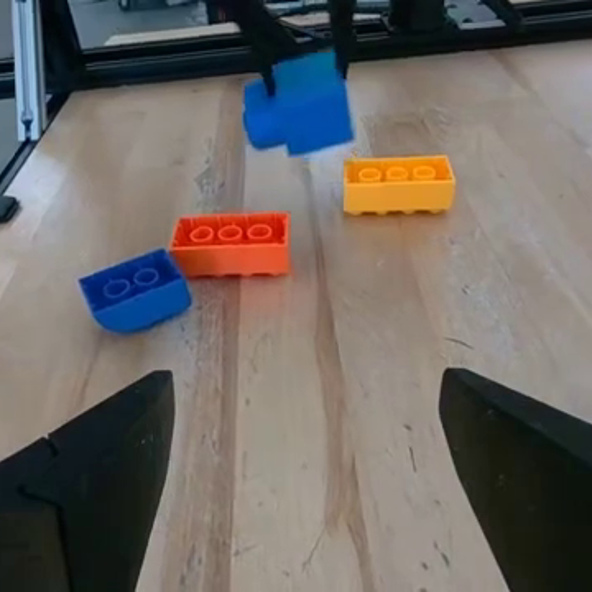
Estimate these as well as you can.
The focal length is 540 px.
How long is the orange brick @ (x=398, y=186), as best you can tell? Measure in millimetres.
64mm

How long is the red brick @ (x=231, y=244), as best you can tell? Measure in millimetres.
64mm

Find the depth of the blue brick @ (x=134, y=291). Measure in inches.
10.7in

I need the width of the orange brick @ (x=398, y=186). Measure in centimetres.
3.6cm

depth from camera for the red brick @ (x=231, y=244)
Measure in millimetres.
288mm

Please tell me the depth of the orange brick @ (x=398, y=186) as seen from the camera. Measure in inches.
12.5in

